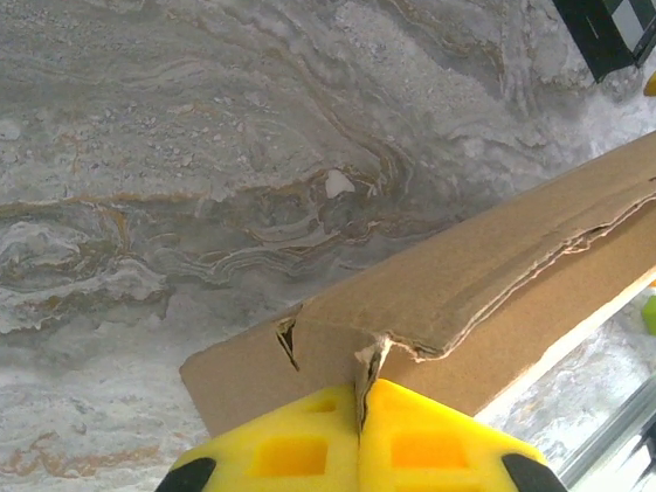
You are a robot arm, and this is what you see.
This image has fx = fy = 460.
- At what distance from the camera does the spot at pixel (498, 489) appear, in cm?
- 5.5 centimeters.
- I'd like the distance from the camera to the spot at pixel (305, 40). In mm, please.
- 298 millimeters.
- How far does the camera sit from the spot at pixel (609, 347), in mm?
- 439 millimeters.
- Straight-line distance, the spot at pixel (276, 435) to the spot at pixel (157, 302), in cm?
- 19.5 centimeters.
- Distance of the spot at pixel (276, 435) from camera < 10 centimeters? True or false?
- True.
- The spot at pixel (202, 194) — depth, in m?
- 0.262 meters.
